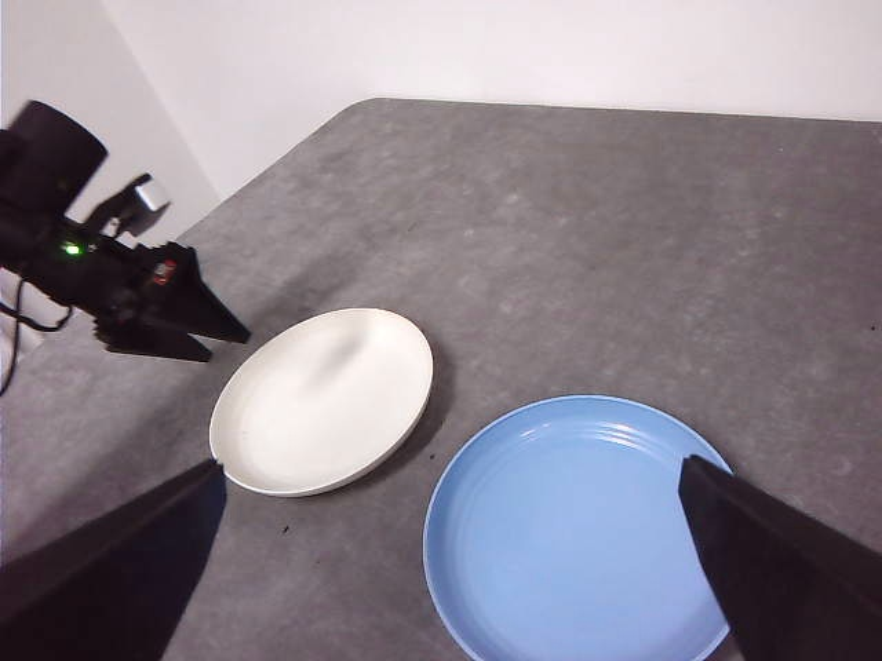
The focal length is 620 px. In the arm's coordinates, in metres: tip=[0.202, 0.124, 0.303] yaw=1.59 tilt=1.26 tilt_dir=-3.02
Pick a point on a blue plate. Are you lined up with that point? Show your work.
Blue plate: at (573, 529)
Going straight down, the gripper lands: below the picture
Gap right in the picture ≈ 0.000 m
Gap up in the picture ≈ 0.152 m
Picture right, in the arm's axes = (cos(yaw), sin(yaw)) = (cos(1.59), sin(1.59)) = (-0.019, 1.000)
Picture up, in the arm's axes = (-sin(yaw), cos(yaw)) = (-1.000, -0.019)
Move = gap right × picture right + gap up × picture up = 0.000 × (-0.019, 1.000) + 0.152 × (-1.000, -0.019) = (-0.152, -0.003) m
Target = tip + move = (0.202, 0.124) + (-0.152, -0.003) = (0.050, 0.121) m
Length of the move = √((-0.152)² + (-0.003)²) = 0.152 m
Lined up (within 0.02 m)? 0.152 ≥ 0.02, so no
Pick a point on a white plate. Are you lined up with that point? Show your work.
White plate: at (325, 400)
Going straight down, the gripper lands: below the picture
Gap right in the picture ≈ -0.198 m
Gap up in the picture ≈ 0.309 m
Picture right, in the arm's axes = (cos(yaw), sin(yaw)) = (cos(1.59), sin(1.59)) = (-0.019, 1.000)
Picture up, in the arm's axes = (-sin(yaw), cos(yaw)) = (-1.000, -0.019)
Move = gap right × picture right + gap up × picture up = -0.198 × (-0.019, 1.000) + 0.309 × (-1.000, -0.019) = (-0.305, -0.204) m
Target = tip + move = (0.202, 0.124) + (-0.305, -0.204) = (-0.103, -0.080) m
Length of the move = √((-0.305)² + (-0.204)²) = 0.367 m
Lined up (within 0.02 m)? 0.367 ≥ 0.02, so no
